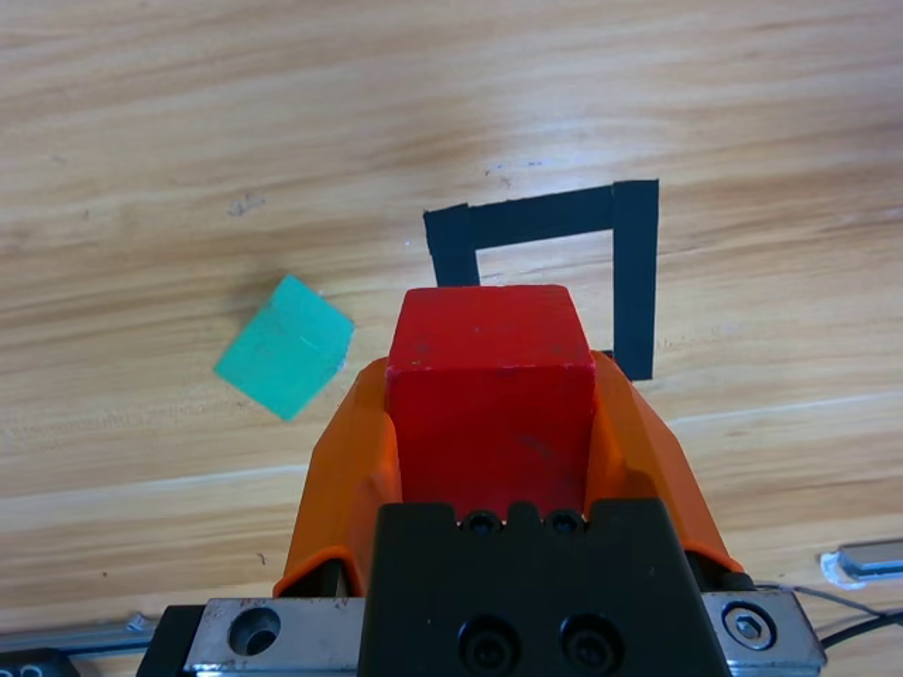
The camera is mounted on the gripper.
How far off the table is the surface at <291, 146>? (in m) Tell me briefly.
The surface at <291, 146> is 0.000 metres above the table.
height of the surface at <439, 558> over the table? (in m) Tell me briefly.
Relative to the table, the height of the surface at <439, 558> is 0.196 metres.
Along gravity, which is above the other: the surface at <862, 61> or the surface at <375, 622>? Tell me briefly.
The one that's higher is the surface at <375, 622>.
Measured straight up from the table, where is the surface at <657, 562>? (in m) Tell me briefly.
The surface at <657, 562> is 0.197 metres above the table.
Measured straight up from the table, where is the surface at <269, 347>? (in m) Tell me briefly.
The surface at <269, 347> is 0.041 metres above the table.
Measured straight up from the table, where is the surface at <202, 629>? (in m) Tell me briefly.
Measured up from the table, the surface at <202, 629> is at 0.196 metres.
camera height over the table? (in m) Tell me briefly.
The camera is 0.243 metres above the table.
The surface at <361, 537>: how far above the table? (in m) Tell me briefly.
Relative to the table, the height of the surface at <361, 537> is 0.180 metres.
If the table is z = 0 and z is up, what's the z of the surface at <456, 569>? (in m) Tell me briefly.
Measured up from the table, the surface at <456, 569> is at 0.197 metres.
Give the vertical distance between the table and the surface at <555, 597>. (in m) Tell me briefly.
Relative to the table, the height of the surface at <555, 597> is 0.202 metres.
